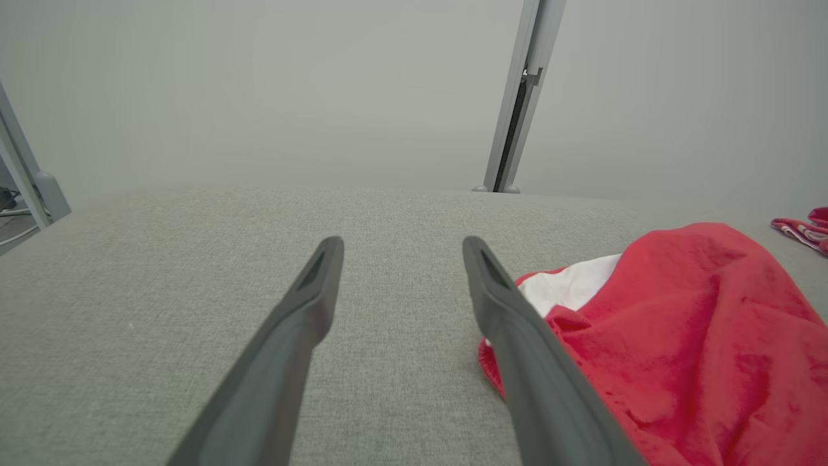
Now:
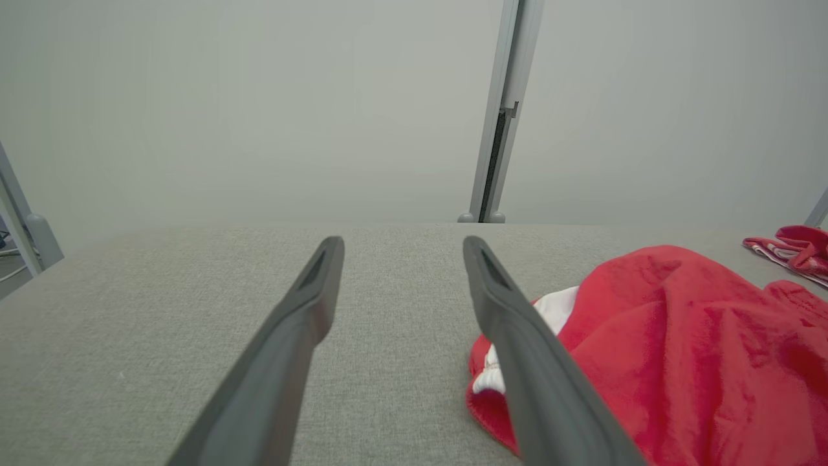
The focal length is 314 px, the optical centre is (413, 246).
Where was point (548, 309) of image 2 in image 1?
[577, 278]
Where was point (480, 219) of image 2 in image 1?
[495, 186]
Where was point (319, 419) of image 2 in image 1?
[337, 375]
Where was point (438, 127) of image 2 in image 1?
[456, 92]
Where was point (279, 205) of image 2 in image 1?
[289, 170]
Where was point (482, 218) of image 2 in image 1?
[497, 186]
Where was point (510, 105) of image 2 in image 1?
[533, 71]
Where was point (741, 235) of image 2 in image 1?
[770, 216]
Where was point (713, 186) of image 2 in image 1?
[739, 167]
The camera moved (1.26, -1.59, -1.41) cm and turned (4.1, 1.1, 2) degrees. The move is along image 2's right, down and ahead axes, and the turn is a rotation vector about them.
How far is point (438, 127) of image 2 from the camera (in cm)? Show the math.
Match in image 1: (456, 92)
Lens distortion: small
With the camera's turn undone = (456, 92) rotated by (-4.1, -1.1, -2) degrees = (444, 118)
Parallax in y = 118 - 127 = -9 px, too small to triangulate
Estimated depth ≈ 71.0 cm
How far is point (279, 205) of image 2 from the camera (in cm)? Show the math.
Match in image 1: (289, 170)
Lens distortion: small
With the camera's turn undone = (289, 170) rotated by (-4.1, -1.1, -2) degrees = (282, 197)
Parallax in y = 197 - 205 = -8 px, too small to triangulate
Estimated depth ≈ 76.3 cm
